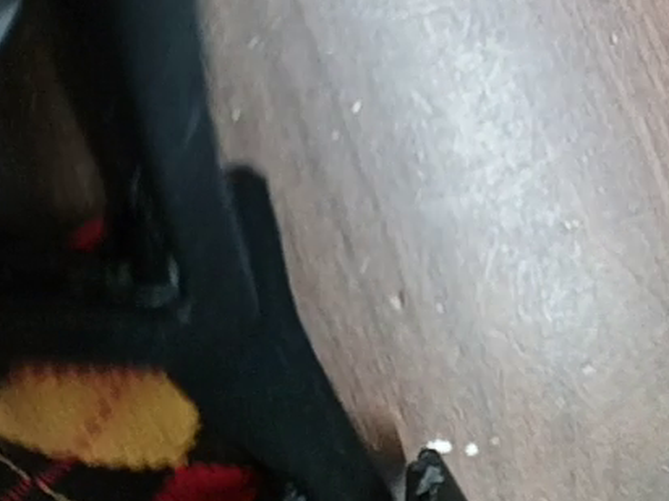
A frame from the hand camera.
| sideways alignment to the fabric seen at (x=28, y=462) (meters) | left: 0.065 |
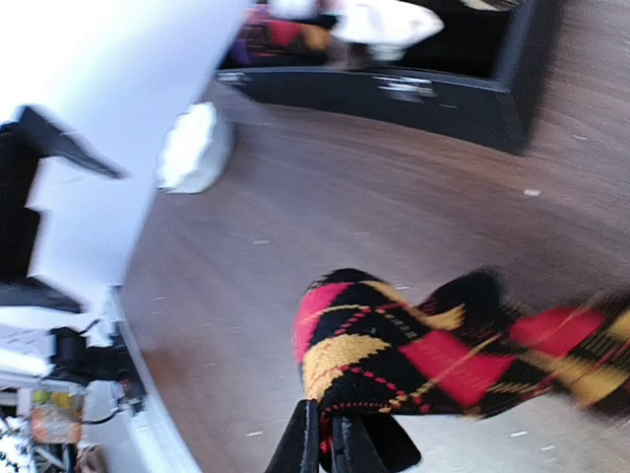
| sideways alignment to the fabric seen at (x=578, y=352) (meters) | right: 0.121 |
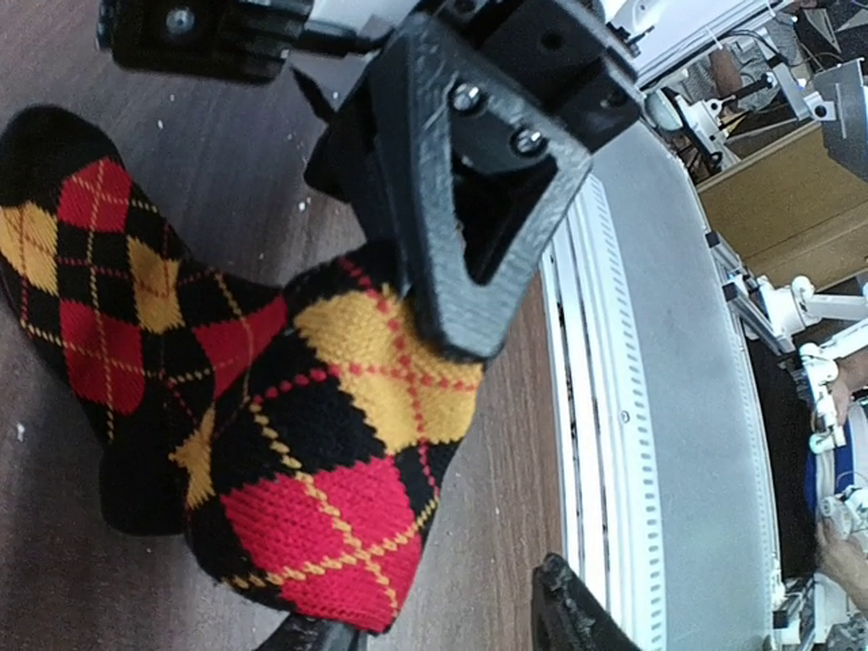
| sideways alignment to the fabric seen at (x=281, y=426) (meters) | left: 0.028 |
